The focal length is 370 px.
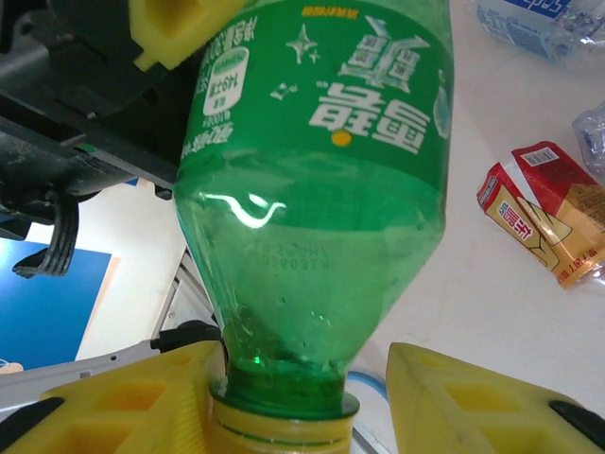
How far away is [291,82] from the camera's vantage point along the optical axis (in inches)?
2.63

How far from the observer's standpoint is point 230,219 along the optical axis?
68 mm

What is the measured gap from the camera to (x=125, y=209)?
60.4 cm

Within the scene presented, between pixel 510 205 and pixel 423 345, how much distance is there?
5.96 inches

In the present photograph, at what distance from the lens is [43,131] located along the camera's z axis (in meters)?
0.085

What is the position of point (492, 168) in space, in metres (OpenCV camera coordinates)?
(0.136, -0.041, 0.261)

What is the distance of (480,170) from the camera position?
0.333 m

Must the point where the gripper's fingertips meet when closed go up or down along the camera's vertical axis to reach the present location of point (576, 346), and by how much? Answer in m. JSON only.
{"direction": "down", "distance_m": 0.050}

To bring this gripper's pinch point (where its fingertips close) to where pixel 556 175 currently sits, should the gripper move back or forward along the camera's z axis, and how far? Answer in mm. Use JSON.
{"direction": "forward", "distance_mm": 146}

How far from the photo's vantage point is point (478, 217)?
0.324 metres

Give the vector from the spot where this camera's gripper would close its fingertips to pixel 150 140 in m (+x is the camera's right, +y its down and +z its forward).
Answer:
(-0.041, -0.057, 0.005)

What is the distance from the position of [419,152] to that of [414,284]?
1.006ft

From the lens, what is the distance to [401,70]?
2.73 inches

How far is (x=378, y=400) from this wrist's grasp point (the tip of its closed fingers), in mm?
303

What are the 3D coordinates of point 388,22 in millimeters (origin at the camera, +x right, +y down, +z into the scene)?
(17, -39, 69)

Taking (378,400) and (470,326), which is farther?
(378,400)

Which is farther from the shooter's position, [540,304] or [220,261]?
[540,304]

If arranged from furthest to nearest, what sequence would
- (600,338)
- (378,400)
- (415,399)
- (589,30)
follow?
(378,400)
(589,30)
(600,338)
(415,399)

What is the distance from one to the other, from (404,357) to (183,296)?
642 millimetres

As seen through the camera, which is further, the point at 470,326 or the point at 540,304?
the point at 470,326

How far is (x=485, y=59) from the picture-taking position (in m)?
0.351

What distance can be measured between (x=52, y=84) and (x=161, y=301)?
2.296 ft

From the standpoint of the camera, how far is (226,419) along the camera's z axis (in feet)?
0.237

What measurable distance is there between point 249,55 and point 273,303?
0.048 meters

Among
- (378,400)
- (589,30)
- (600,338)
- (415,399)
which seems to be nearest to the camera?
(415,399)

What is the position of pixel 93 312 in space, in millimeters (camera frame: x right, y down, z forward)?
(-356, 147, 633)
